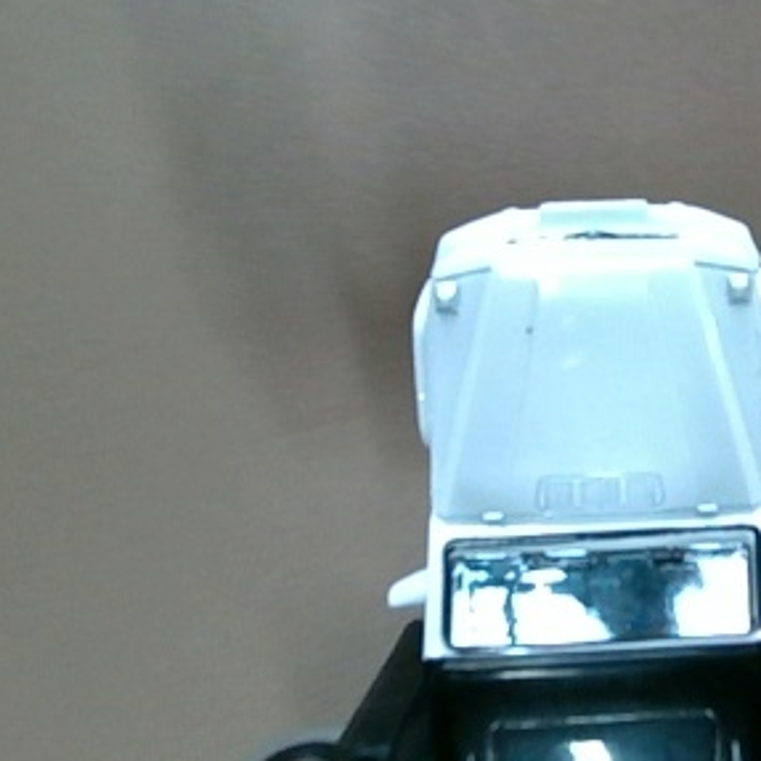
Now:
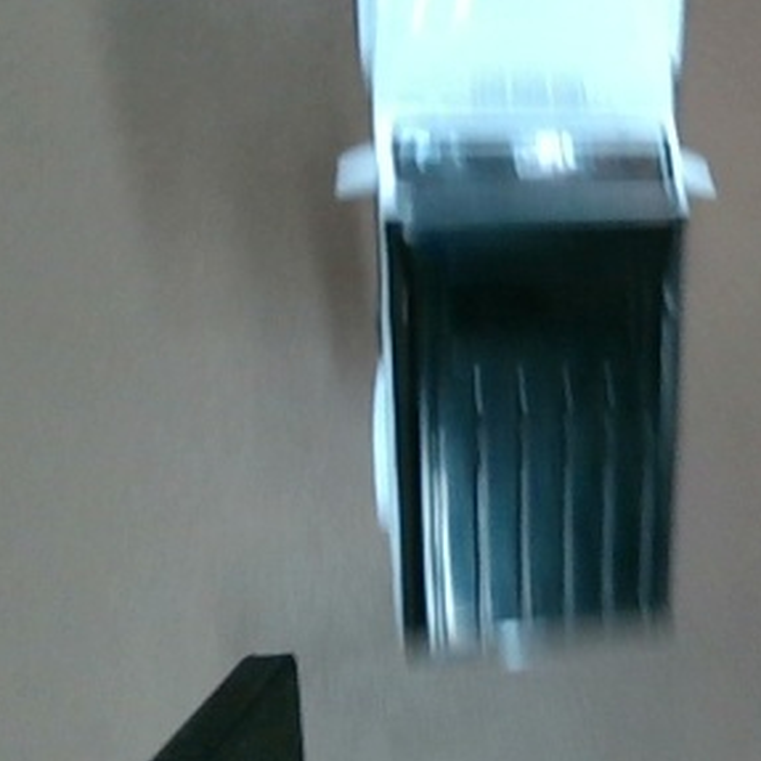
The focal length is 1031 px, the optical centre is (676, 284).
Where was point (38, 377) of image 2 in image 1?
out of view
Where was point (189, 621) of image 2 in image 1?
out of view
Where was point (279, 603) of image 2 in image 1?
out of view
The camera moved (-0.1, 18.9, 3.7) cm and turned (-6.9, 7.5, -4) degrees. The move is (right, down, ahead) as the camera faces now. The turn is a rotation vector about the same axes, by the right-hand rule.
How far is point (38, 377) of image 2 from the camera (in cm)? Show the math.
In image 1: out of view, so can't triangulate
Depth by eye ≈ 17.9 cm
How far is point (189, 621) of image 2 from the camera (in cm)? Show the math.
In image 1: out of view, so can't triangulate
Depth by eye ≈ 19.7 cm
